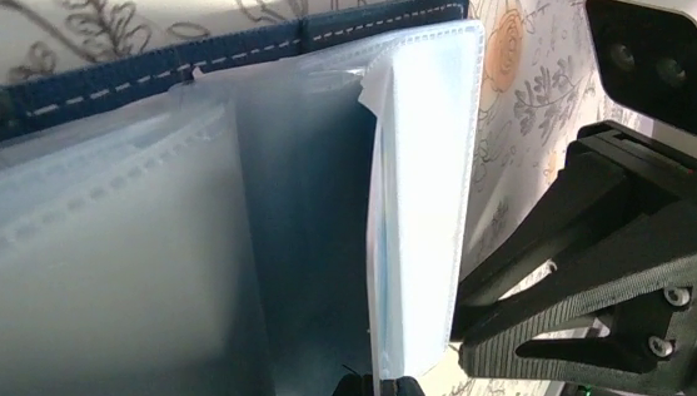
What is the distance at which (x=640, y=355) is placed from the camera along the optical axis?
169mm

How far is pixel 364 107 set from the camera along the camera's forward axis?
0.095 meters

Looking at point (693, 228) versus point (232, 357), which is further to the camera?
point (693, 228)

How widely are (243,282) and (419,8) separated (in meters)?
0.073

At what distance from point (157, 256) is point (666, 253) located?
0.136m

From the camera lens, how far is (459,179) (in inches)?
4.71

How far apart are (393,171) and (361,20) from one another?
0.029m

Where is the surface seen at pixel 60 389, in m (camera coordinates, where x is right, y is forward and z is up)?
(-0.032, 0.061, -0.021)

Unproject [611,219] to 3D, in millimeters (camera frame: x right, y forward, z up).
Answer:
(89, 178, -7)

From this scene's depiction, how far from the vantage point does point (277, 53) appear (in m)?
0.086

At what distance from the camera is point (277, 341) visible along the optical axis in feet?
0.313

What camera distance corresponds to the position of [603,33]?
159mm

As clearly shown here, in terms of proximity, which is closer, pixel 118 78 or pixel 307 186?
pixel 118 78

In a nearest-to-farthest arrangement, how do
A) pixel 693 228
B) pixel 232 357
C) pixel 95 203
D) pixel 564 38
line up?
pixel 95 203 < pixel 232 357 < pixel 693 228 < pixel 564 38

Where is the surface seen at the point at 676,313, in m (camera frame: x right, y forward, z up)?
(0.097, 0.154, -0.034)

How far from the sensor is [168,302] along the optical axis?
7.2cm

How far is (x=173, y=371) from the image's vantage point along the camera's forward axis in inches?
2.94

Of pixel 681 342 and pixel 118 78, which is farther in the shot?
pixel 681 342

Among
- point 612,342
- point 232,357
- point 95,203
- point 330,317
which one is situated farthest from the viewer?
point 612,342

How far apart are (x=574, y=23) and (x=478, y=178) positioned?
0.115m

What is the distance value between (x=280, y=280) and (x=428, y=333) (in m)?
0.058

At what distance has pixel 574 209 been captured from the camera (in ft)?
0.564
